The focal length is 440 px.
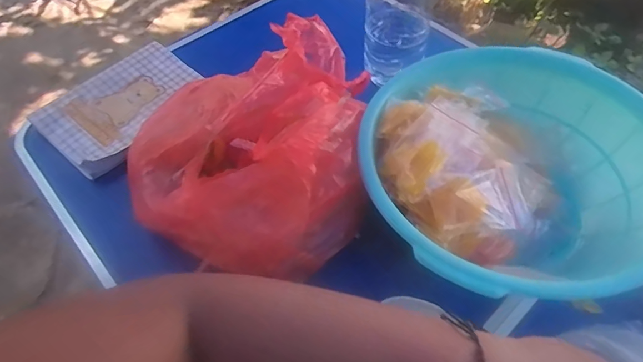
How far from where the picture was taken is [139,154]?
494 millimetres

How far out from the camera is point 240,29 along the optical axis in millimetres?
744

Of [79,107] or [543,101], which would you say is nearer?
[543,101]

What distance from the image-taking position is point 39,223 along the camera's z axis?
51.73 inches

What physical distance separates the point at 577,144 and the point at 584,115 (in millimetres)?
34

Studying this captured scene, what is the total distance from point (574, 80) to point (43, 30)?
6.366 ft

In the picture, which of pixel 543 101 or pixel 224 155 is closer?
pixel 224 155

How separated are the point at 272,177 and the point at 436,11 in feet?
3.98

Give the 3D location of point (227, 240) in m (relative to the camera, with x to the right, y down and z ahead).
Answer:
(-0.086, 0.054, 0.403)

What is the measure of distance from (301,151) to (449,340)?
7.44 inches

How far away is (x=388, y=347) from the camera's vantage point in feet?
0.94

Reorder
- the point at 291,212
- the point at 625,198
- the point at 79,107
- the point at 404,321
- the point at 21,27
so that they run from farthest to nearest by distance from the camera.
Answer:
1. the point at 21,27
2. the point at 79,107
3. the point at 625,198
4. the point at 291,212
5. the point at 404,321

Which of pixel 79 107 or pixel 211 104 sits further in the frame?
pixel 79 107

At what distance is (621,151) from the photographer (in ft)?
1.54

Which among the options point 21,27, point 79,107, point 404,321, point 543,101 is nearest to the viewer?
point 404,321

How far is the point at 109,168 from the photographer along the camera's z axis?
551 mm

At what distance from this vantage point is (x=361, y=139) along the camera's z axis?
45.1cm

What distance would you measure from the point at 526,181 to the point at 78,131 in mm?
540

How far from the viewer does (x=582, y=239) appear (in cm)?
46.7

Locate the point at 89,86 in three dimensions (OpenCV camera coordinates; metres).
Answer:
(-0.322, -0.131, 0.617)

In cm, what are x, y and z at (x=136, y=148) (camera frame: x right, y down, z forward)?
(-21.4, -3.8, 51.4)

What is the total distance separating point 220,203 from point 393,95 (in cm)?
23.0

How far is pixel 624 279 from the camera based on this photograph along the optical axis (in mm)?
343
